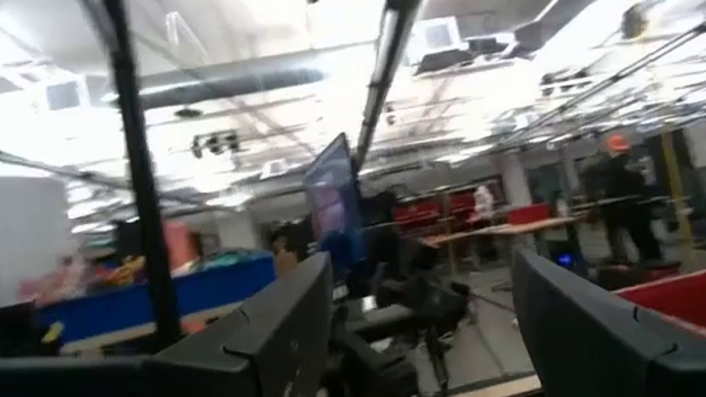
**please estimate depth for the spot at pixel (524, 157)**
5.39 meters

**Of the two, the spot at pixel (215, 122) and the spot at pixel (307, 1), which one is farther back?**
the spot at pixel (215, 122)

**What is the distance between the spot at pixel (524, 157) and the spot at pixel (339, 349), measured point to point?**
5.10 meters

